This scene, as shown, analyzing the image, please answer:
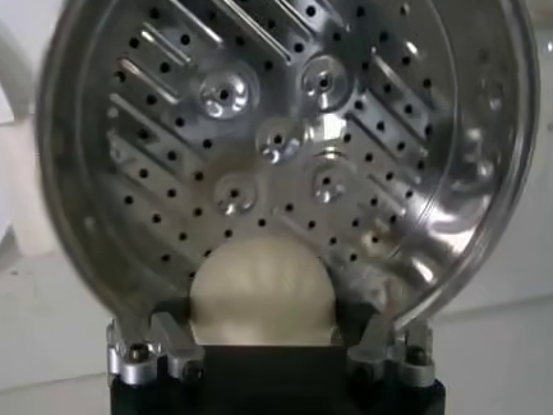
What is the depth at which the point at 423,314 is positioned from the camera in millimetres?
300

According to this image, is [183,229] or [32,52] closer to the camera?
[183,229]

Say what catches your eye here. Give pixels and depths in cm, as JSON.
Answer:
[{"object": "baozi", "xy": [261, 294], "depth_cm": 22.5}]

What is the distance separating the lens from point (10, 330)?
459 mm

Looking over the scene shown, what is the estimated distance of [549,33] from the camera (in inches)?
18.99

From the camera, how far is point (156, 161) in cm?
29.2

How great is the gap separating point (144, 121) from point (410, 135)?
198mm

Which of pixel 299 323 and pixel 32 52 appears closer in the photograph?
pixel 299 323

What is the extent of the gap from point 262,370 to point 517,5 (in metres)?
0.239

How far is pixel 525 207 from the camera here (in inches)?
22.16

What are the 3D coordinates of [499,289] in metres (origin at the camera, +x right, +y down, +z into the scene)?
(0.308, 0.113, 0.603)

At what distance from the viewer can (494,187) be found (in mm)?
294

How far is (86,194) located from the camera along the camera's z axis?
0.871ft

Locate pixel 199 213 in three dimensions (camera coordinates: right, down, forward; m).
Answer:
(-0.059, 0.005, 0.315)

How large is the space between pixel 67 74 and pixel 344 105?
0.611 ft

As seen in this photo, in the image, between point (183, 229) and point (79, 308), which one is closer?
point (183, 229)

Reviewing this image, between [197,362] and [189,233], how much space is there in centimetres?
17.7

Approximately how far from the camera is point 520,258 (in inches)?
23.30
